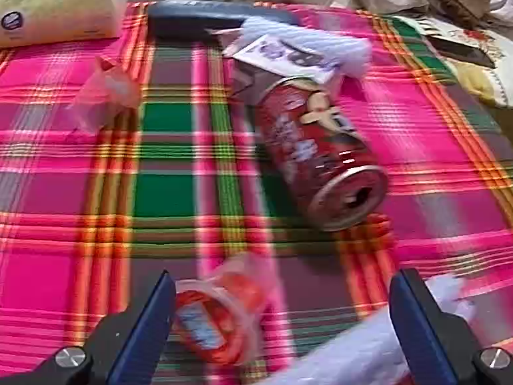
> Tell me how long the red cartoon-print can is, end to end.
approx. 9.5 cm
> Does a 10 cm opening suffice to grasp the red cartoon-print can across its width? True or false?
true
